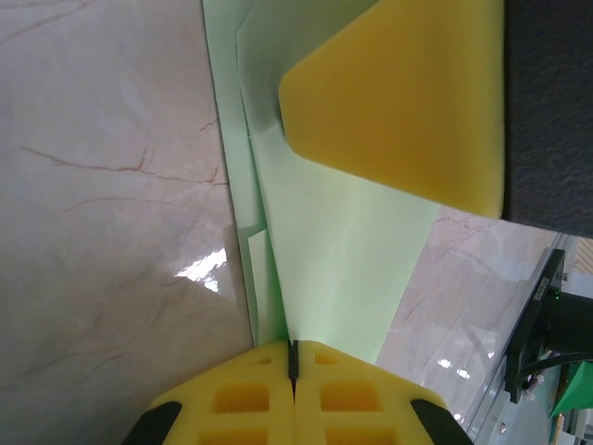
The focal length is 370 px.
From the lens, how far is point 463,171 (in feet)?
0.16

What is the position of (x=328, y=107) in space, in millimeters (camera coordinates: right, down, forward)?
(6, -19, 61)

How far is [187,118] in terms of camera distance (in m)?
0.07

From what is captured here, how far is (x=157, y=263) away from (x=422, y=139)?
1.94 inches

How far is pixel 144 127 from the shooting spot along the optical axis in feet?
0.20

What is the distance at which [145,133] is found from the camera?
6.1cm

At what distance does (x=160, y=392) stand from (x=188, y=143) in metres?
0.05

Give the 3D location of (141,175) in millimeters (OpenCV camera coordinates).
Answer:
(-25, -8, 61)

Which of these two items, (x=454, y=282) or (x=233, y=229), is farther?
(x=454, y=282)

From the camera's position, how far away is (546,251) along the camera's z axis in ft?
1.27

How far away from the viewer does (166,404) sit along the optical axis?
0.203 ft

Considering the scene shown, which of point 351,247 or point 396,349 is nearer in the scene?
point 351,247

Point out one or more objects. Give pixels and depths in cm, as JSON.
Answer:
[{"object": "paper plane", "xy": [334, 260], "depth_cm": 10.3}]

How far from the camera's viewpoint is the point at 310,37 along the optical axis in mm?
84

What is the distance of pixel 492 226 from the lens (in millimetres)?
223

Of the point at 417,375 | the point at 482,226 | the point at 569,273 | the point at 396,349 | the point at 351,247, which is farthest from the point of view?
the point at 569,273

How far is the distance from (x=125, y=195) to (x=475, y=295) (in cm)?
21.6
